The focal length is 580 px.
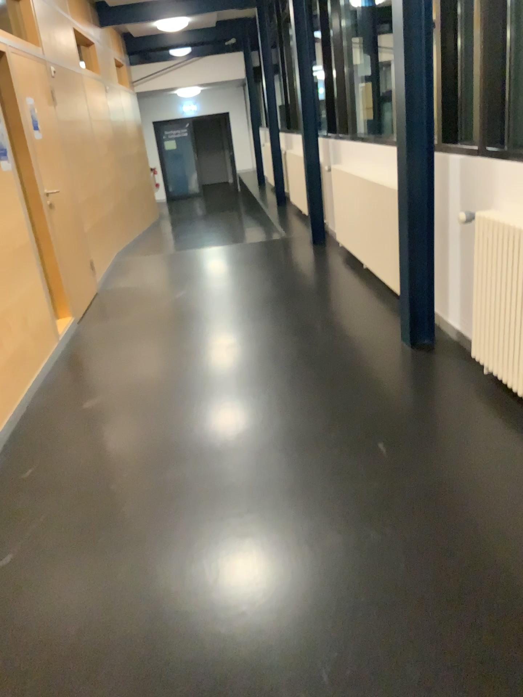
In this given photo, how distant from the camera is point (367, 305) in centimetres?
436

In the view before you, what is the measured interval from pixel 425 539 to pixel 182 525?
0.88 metres

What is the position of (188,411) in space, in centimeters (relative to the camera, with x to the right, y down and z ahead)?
(-38, 37, 306)

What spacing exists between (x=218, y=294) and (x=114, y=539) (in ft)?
9.92

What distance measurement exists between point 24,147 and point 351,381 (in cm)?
258

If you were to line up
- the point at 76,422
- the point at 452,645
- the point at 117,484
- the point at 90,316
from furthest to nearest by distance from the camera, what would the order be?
1. the point at 90,316
2. the point at 76,422
3. the point at 117,484
4. the point at 452,645

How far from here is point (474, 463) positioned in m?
2.34

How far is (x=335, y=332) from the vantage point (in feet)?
12.7

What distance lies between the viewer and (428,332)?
3.42 m

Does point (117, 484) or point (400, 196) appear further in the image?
point (400, 196)

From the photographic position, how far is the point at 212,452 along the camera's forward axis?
2.65m

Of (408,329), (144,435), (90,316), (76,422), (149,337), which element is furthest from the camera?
(90,316)

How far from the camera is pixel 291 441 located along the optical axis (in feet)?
8.73

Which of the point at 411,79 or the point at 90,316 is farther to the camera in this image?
the point at 90,316

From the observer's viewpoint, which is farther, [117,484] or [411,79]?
[411,79]

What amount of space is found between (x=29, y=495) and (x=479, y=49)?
302 centimetres

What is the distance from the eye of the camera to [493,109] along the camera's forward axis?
288cm

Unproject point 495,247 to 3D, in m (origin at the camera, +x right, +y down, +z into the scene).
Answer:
(1.06, -0.42, 2.62)

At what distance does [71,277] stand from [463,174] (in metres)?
3.04

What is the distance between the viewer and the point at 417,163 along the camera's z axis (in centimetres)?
309

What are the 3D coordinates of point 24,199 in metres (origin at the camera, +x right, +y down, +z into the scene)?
(-1.49, -0.90, 3.68)

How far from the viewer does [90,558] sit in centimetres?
209

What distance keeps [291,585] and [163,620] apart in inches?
16.0
